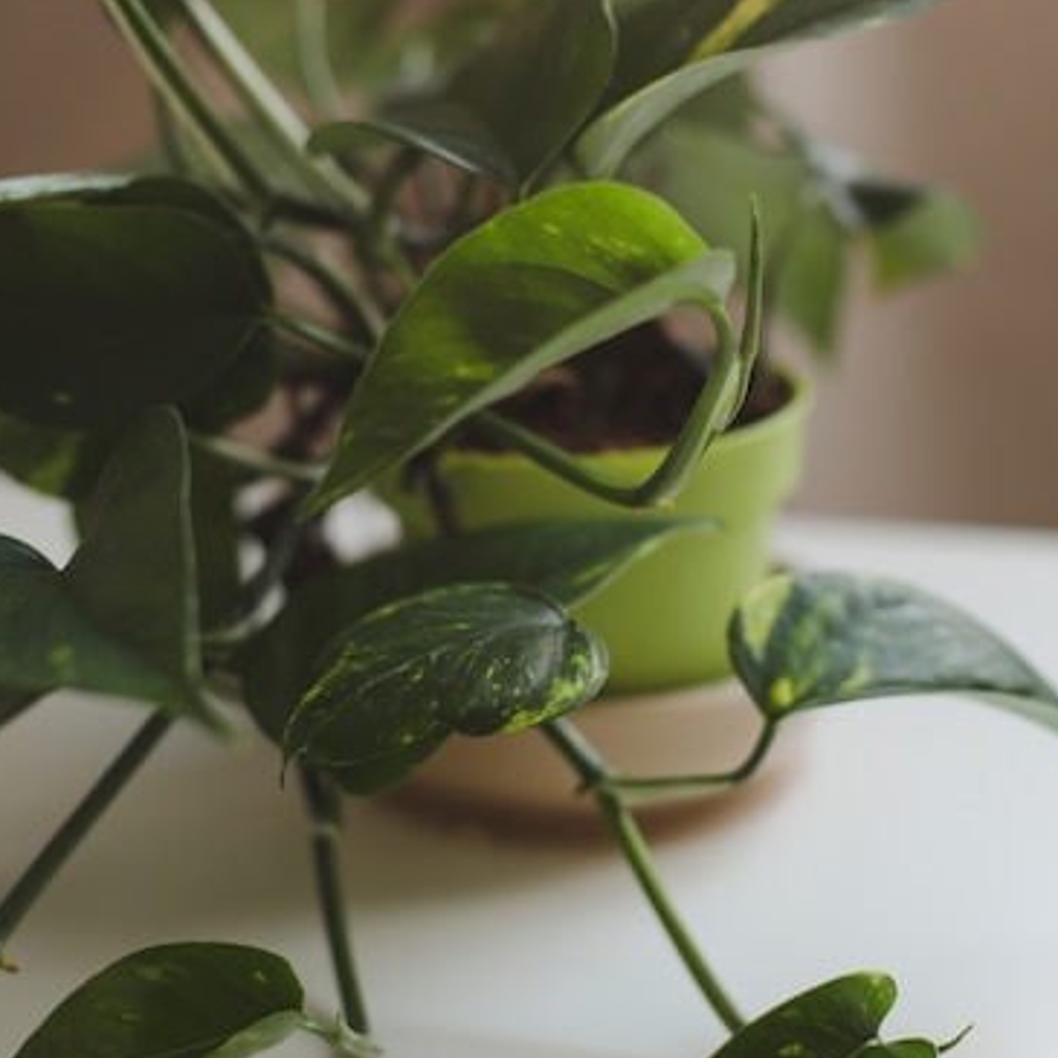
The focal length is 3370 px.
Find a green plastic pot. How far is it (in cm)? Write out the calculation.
Position in the image: (673, 572)
Edges: (404, 529), (769, 546)
Span in the image = √((769 - 404)² + (546 - 529)²) = 365 px
Actual span ≈ 10.1 cm
Depth = focal length × actual span / span in the image = 3370 × 10.1 / 365 = 93.3 cm
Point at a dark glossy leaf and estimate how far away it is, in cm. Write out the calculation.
Position in the image: (424, 569)
Edges: (239, 662), (697, 523)
Span in the image = √((697 - 239)² + (662 - 523)²) = 479 px
Actual span ≈ 11.7 cm
Depth = focal length × actual span / span in the image = 3370 × 11.7 / 479 = 82.3 cm
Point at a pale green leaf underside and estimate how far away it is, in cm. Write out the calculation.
Position in the image: (517, 314)
Edges: (314, 500), (673, 213)
Span in the image = √((673 - 314)² + (500 - 213)²) = 460 px
Actual span ≈ 9.3 cm
Depth = focal length × actual span / span in the image = 3370 × 9.3 / 460 = 68.1 cm
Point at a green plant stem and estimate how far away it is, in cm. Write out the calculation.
Position in the image: (642, 865)
Edges: (560, 720), (734, 1030)
Span in the image = √((734 - 560)² + (1030 - 720)²) = 355 px
Actual span ≈ 8.4 cm
Depth = focal length × actual span / span in the image = 3370 × 8.4 / 355 = 79.7 cm
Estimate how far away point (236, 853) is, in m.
0.935
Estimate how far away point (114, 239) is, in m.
0.792
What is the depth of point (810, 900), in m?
0.901
